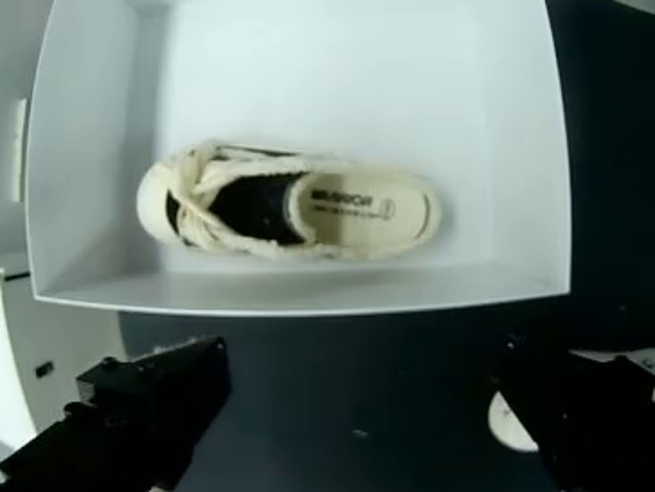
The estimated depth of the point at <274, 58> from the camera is 33.1 cm.
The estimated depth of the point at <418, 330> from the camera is 34.7 cm.
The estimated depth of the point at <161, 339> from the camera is 37.3 cm.
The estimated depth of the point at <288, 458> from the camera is 37.4 cm.
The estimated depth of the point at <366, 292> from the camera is 25.7 cm.
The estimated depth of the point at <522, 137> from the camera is 24.6 cm.
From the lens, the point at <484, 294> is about 22.2 cm away.
